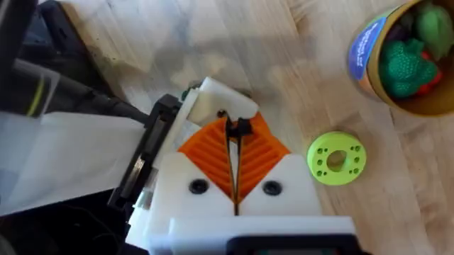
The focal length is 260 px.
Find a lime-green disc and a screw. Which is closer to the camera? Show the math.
Lime-green disc: pixel (336, 142), depth ≈ 39.9 cm
Screw: pixel (199, 185), depth ≈ 14.1 cm
Comparison: 14.1 < 39.9
Closer: screw
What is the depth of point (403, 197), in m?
0.449
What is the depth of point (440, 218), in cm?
46.1
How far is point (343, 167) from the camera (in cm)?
41.7
